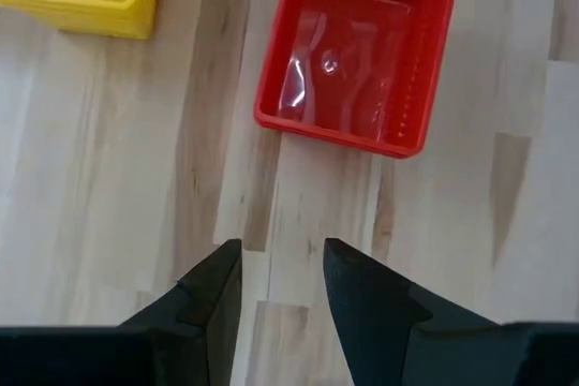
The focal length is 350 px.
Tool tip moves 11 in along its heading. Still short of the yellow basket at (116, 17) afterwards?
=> No.
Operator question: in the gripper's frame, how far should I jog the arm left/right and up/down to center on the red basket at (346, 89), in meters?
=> Right by 0.068 m and up by 0.040 m.
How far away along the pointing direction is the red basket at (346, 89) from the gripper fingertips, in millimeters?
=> 218 mm.
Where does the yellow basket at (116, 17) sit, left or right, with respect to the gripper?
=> Left.
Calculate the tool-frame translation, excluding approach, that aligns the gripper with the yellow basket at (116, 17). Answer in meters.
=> Left by 0.112 m and up by 0.092 m.
